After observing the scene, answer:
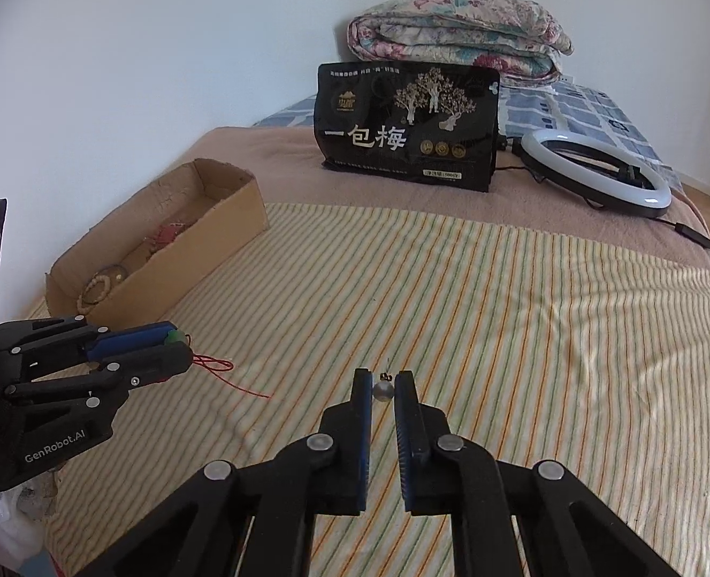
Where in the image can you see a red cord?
[214,369]

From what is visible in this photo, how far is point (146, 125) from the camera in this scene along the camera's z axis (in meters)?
0.51

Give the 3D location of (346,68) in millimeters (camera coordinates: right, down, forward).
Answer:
(-15, -279, 352)

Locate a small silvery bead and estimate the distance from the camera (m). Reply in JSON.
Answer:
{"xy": [383, 391], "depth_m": 0.121}

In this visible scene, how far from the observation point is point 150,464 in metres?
0.18

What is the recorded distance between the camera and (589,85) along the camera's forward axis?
0.97 metres

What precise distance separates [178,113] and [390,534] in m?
0.77

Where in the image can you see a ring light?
(597, 171)

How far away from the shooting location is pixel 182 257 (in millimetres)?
275

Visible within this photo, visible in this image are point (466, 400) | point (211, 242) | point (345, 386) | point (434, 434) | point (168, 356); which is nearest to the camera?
point (434, 434)

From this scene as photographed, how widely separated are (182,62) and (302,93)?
0.45 m

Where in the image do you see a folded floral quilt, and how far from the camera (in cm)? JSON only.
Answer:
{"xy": [460, 35], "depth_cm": 77.6}

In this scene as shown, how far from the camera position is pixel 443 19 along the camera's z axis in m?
0.74

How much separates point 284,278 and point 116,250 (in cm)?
26.3

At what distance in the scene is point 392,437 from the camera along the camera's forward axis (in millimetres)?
182

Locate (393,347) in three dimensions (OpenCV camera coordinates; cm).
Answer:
(2.7, 4.1, 22.6)

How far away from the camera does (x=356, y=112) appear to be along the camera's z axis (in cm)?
37.4

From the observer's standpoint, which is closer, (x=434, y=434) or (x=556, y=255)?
(x=434, y=434)

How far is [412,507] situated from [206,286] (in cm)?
29.2

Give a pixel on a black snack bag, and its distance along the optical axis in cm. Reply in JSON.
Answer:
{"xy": [407, 128], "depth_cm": 35.8}

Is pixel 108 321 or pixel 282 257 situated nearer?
pixel 108 321

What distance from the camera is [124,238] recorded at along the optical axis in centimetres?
35.5
